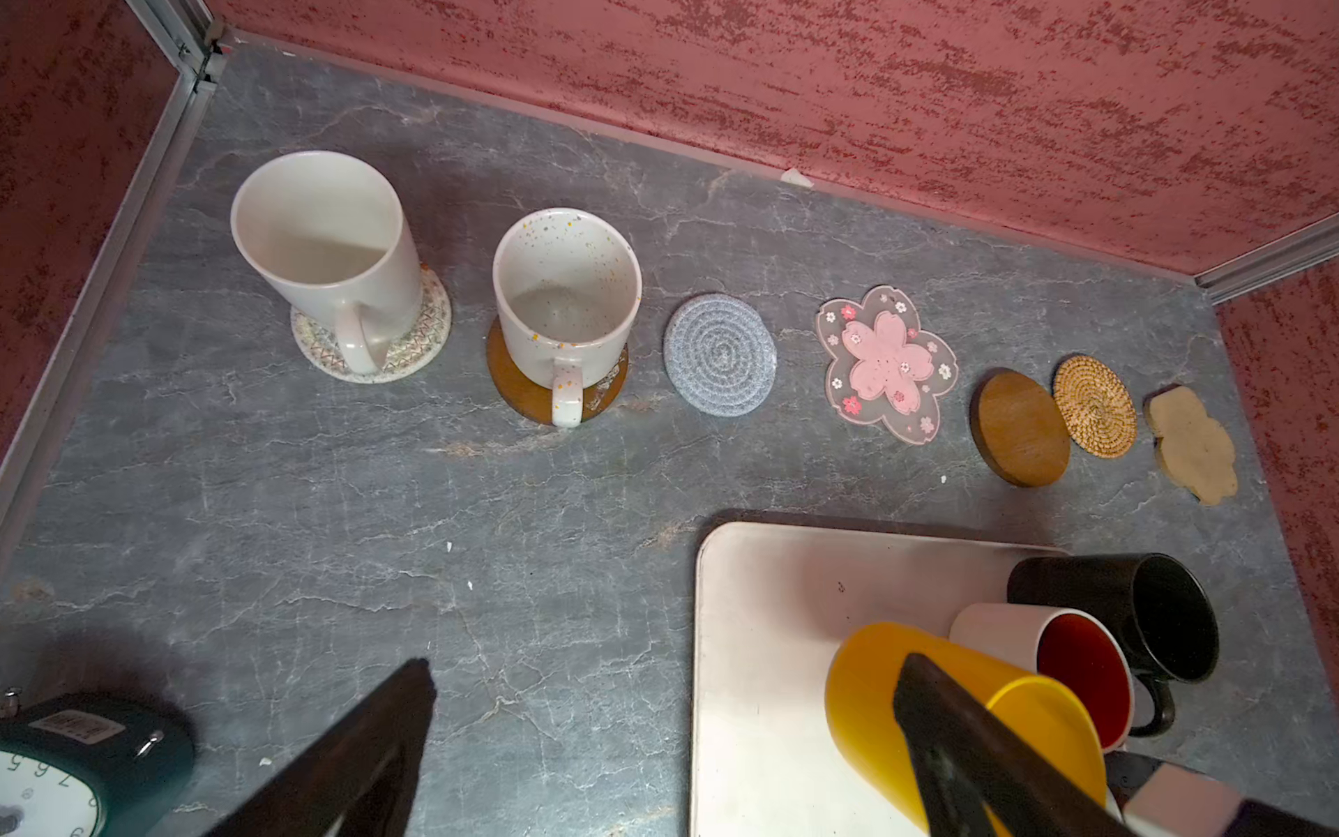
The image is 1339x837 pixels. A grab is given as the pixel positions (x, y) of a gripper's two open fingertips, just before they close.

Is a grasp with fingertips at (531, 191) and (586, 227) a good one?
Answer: No

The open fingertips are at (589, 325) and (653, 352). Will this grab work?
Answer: Yes

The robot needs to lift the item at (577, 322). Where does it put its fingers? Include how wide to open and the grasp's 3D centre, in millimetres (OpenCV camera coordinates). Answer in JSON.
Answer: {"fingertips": [[481, 312], [596, 401]], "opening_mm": 90, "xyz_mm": [-80, -35, 301]}

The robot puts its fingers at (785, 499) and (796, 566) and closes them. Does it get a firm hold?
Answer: Yes

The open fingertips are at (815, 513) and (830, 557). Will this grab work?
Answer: Yes

